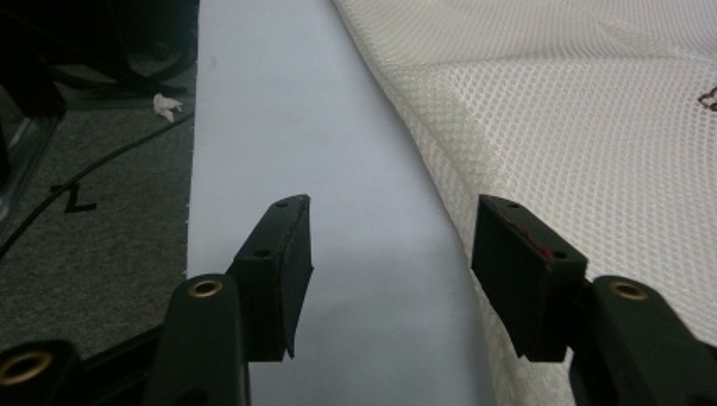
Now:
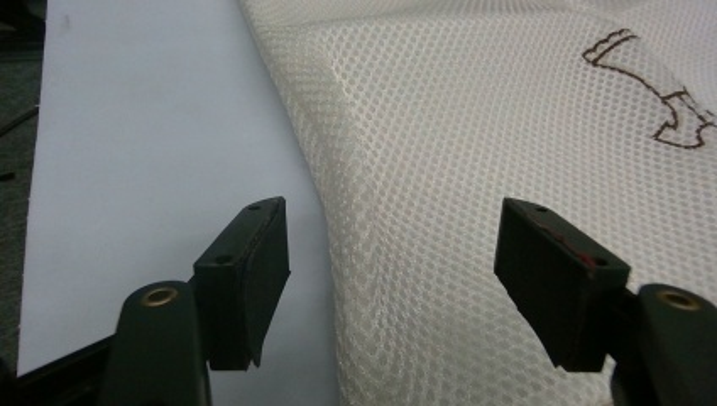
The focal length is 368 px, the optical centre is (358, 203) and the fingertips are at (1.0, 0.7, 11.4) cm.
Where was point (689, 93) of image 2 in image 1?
out of view
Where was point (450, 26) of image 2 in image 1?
[567, 69]
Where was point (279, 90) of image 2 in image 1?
[407, 121]
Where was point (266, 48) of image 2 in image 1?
[394, 84]
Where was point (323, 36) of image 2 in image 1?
[451, 74]
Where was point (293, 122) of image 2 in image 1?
[422, 150]
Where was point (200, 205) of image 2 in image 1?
[336, 223]
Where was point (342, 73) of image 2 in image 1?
[469, 107]
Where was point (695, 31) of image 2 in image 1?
out of view
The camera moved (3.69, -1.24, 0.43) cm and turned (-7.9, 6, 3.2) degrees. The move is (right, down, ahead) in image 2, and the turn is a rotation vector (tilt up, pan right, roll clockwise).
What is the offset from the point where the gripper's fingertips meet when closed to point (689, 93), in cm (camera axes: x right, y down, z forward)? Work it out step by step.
Match in image 1: out of view, so can't triangulate
Depth ≈ 19.2 cm
Right of the camera = (x − centre x) × depth ÷ focal length = (689 − 358) × 19.2 ÷ 368 = 17.3 cm
Down from the camera = (y − centre y) × depth ÷ focal length = (93 − 203) × 19.2 ÷ 368 = -5.7 cm
Offset = (right, down, depth) − fingertips = (17.3, -5.7, 19.2) − (1.0, 0.7, 11.4) = (16.3, -6.4, 7.8) cm
Between the fingers? no
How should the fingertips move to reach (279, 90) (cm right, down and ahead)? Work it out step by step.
Match in image 1: (407, 121)
Lens distortion: small
Without the rotation = (407, 121) rotated by (7.9, -6, -3.2) degrees = (363, 65)
Parallax in x = 363 − 279 = 84 px
Pixels from centre = 363 − 358 = 5 px
Depth = (focal length × move right − pixels from centre × move ahead) ÷ parallax = (368 × 3.69 − 5 × 0.43) ÷ 84 = (1357.92 − 2.15) ÷ 84 = 1355.77 ÷ 84 = 16.1 cm
Right of the camera = (x − centre x) × depth ÷ focal length = (279 − 358) × 16.1 ÷ 368 = -3.5 cm
Down from the camera = (y − centre y) × depth ÷ focal length = (90 − 203) × 16.1 ÷ 368 = -4.9 cm
Offset = (right, down, depth) − fingertips = (-3.5, -4.9, 16.1) − (1.0, 0.7, 11.4) = (-4.5, -5.6, 4.7) cm
Between the fingers? no
